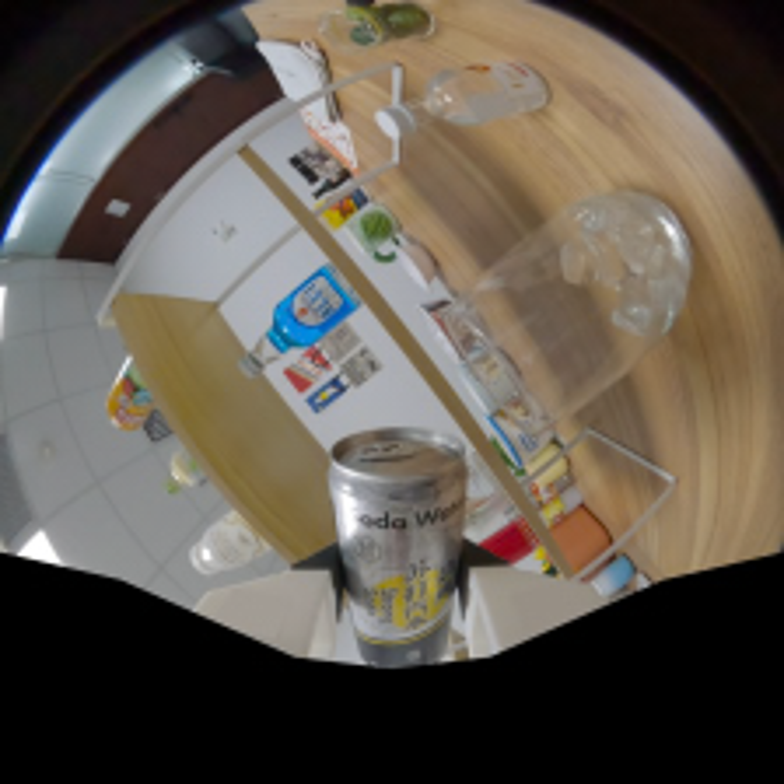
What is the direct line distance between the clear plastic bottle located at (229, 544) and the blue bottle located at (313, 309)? approx. 0.217 meters
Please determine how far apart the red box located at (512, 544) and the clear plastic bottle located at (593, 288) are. approx. 0.232 meters
